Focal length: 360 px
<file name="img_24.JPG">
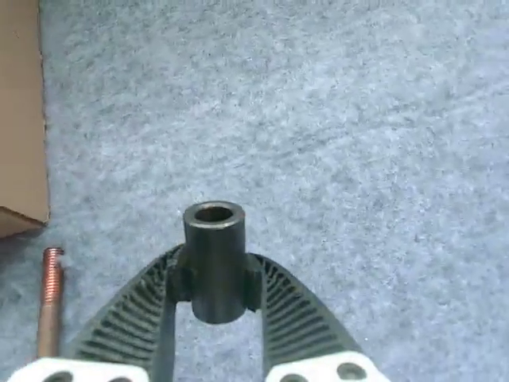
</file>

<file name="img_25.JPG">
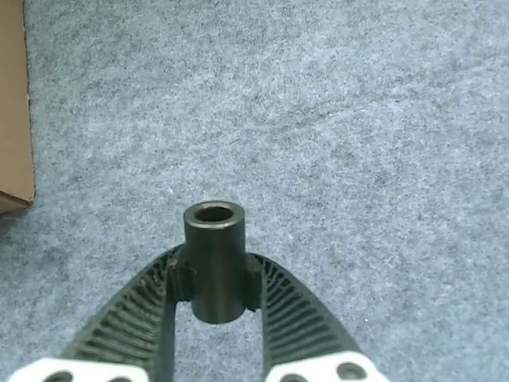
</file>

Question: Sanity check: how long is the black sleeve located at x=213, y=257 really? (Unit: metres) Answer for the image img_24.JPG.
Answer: Roughly 0.04m.

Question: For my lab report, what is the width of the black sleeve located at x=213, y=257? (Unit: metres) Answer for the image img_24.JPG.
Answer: Roughly 0.02m.

